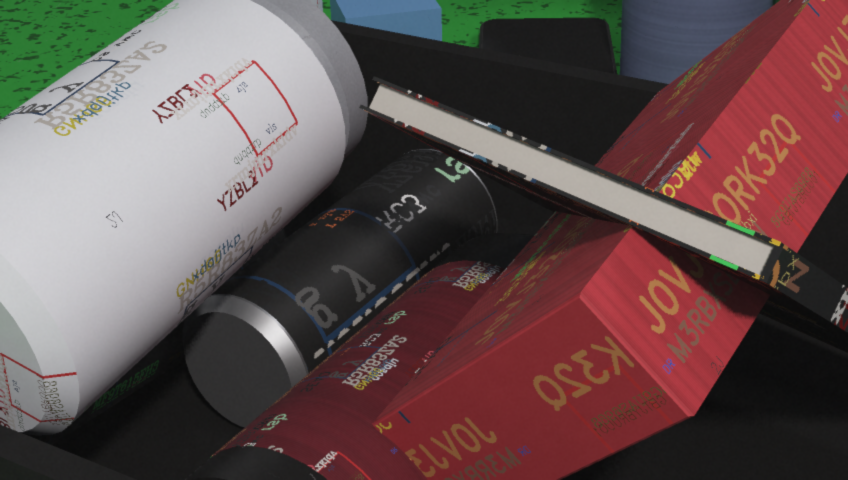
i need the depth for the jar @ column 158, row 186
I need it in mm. 396 mm
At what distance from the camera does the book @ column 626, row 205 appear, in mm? 332 mm
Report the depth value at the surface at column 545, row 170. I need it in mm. 347 mm
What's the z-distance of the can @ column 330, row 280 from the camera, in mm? 482 mm
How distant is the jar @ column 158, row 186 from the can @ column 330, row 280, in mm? 99 mm
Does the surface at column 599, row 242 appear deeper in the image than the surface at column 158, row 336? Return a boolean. False
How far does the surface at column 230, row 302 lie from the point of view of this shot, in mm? 465 mm
